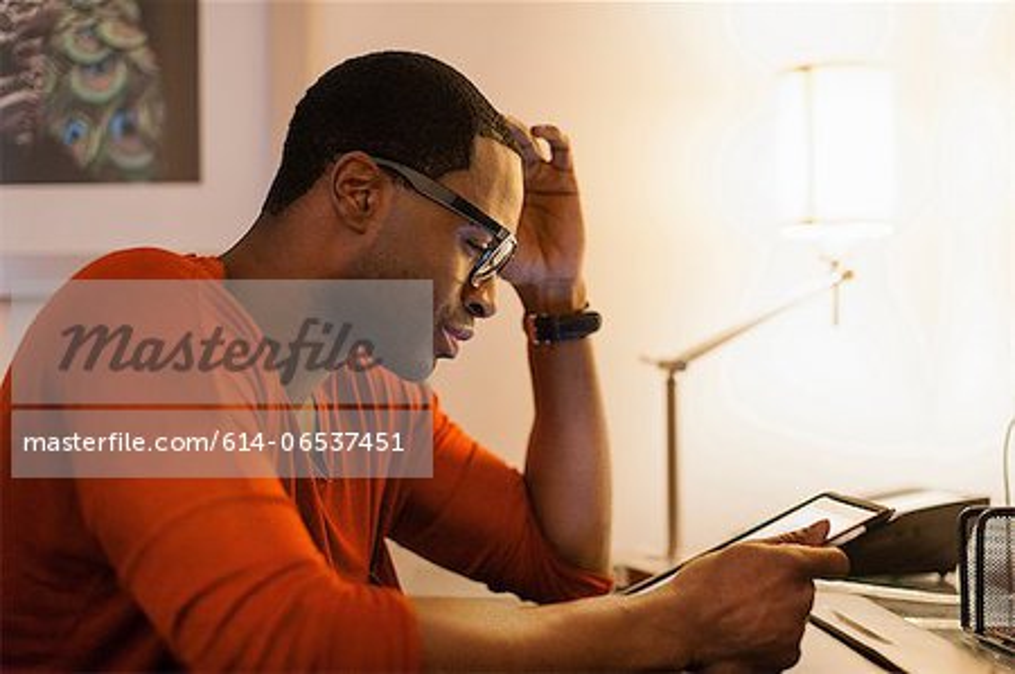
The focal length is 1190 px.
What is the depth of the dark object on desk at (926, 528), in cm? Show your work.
Endpoints: (849, 575), (989, 498)
Actual span ≈ 16.0 cm
Span in pixels = √((989 − 849)² + (575 − 498)²) = 160 px
Distance = focal length × actual span ÷ span in pixels = 1190 × 16.0 ÷ 160 = 119.0 cm
